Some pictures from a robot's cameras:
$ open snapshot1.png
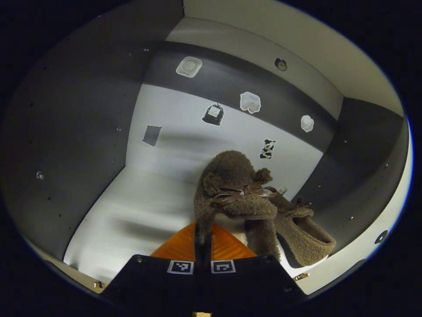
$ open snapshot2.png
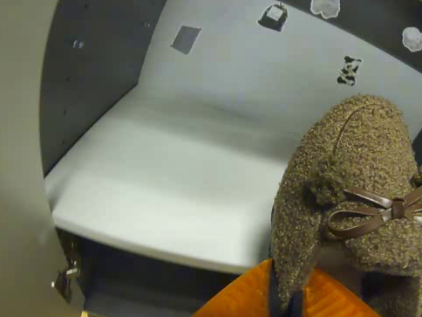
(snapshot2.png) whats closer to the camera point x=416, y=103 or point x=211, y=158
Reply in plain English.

Point x=211, y=158, I think.

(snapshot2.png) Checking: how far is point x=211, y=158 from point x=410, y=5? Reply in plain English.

That's roughly 38.2 cm.

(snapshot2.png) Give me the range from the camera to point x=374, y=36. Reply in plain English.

Maybe 31.6 cm.

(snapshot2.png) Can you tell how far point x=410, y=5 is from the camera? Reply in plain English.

Roughly 27.2 cm.

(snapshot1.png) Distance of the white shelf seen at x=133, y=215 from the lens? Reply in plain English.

Close to 16.5 cm.

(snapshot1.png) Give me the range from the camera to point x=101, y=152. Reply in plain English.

That's 14.9 cm.

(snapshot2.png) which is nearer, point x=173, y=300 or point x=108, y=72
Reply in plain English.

That would be point x=108, y=72.

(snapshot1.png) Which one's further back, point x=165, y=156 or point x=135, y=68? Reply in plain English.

Farther: point x=165, y=156

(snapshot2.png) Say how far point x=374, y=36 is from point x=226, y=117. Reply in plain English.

I'd say 26.1 cm.

